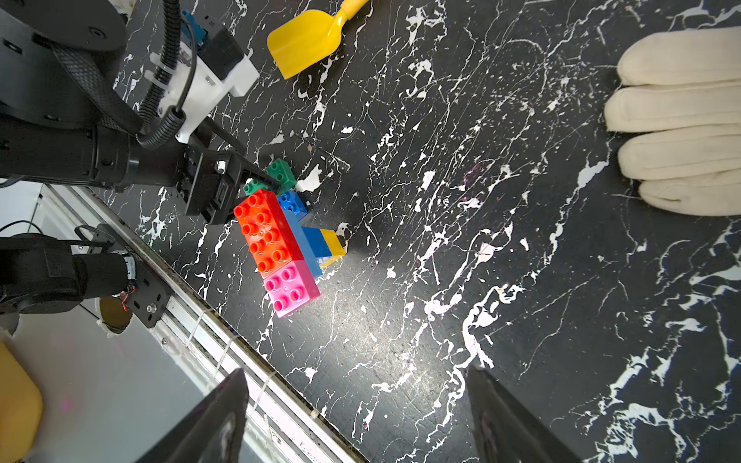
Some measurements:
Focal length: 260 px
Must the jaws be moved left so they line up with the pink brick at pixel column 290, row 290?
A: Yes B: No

A: Yes

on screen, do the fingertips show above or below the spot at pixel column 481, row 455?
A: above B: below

A: above

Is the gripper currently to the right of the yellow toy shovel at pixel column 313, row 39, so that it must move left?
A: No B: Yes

B: Yes

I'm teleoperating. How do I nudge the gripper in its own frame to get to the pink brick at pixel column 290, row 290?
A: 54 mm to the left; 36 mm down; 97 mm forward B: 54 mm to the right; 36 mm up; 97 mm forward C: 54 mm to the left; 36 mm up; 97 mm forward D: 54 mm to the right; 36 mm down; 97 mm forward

A: 54 mm to the left; 36 mm down; 97 mm forward

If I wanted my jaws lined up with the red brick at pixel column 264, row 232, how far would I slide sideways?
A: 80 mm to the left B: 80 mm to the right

A: 80 mm to the left

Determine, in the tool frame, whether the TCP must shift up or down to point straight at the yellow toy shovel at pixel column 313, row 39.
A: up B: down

A: up

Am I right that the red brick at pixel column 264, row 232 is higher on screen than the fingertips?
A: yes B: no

A: yes

